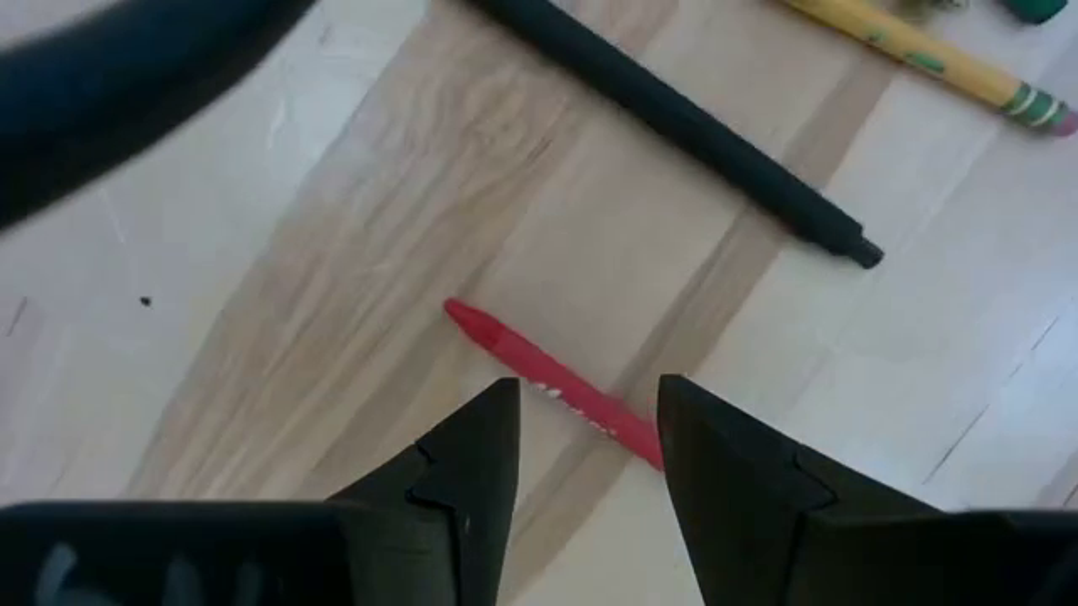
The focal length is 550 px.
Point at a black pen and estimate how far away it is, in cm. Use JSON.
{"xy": [674, 122], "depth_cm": 13.0}
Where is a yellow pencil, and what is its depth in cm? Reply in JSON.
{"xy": [930, 66], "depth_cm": 13.9}
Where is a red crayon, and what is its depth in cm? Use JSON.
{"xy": [548, 386], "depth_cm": 13.5}
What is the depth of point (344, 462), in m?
0.134
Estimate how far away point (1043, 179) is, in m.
0.148
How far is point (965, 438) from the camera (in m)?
0.153
